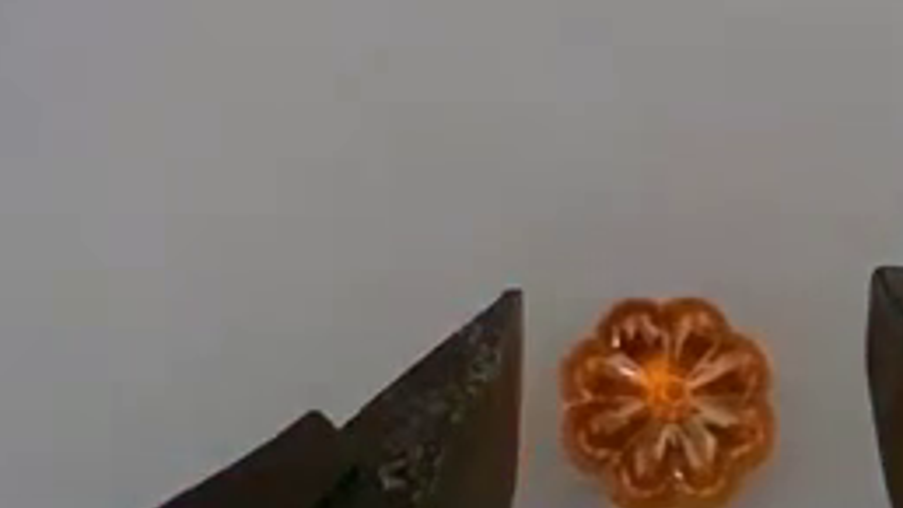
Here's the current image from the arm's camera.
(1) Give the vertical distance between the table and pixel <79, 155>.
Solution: around 0.0 centimeters
